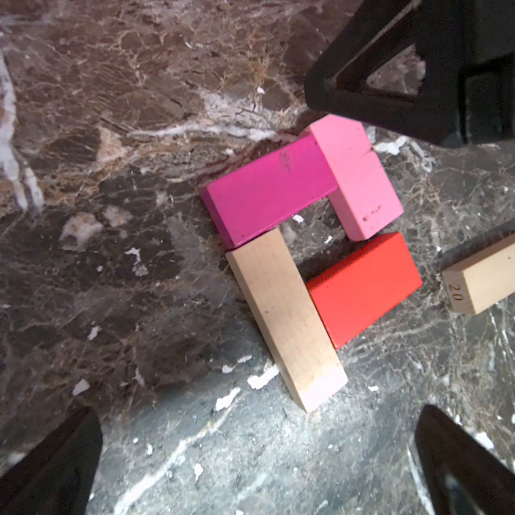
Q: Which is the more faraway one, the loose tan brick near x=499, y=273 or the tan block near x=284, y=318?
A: loose tan brick
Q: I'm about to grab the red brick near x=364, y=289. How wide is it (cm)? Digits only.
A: 3.3
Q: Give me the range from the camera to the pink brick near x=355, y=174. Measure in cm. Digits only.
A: 16.4
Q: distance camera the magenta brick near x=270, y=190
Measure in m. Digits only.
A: 0.149
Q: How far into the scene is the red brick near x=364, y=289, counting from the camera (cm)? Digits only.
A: 15.9
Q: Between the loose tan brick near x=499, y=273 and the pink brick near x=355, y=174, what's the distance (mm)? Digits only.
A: 106
